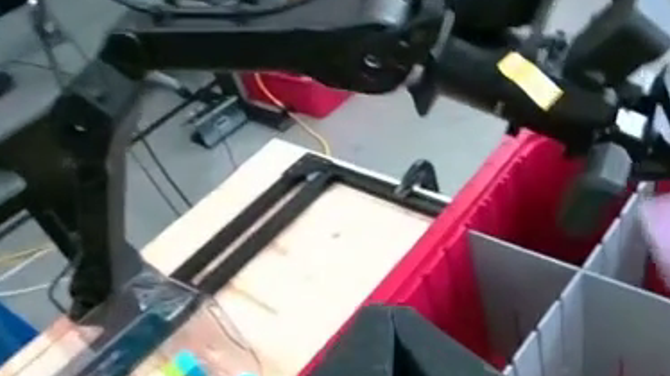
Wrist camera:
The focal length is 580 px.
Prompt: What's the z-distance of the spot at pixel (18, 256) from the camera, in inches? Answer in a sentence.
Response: The spot at pixel (18, 256) lies at roughly 91.4 inches from the camera.

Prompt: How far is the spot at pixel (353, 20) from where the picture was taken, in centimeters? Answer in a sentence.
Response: Seen from the camera, the spot at pixel (353, 20) lies at a depth of 39.0 centimeters.

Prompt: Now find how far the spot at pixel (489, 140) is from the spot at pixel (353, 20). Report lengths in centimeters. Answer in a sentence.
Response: Taking depth into account, the spot at pixel (353, 20) and the spot at pixel (489, 140) are 188.8 centimeters apart.

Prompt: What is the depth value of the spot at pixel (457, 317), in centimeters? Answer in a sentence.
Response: Measured from the camera, the spot at pixel (457, 317) is 51.0 centimeters away.

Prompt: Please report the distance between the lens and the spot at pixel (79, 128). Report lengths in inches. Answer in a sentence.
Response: The camera sees the spot at pixel (79, 128) at a depth of 19.4 inches.

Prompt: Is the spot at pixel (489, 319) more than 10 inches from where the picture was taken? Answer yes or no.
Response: Yes

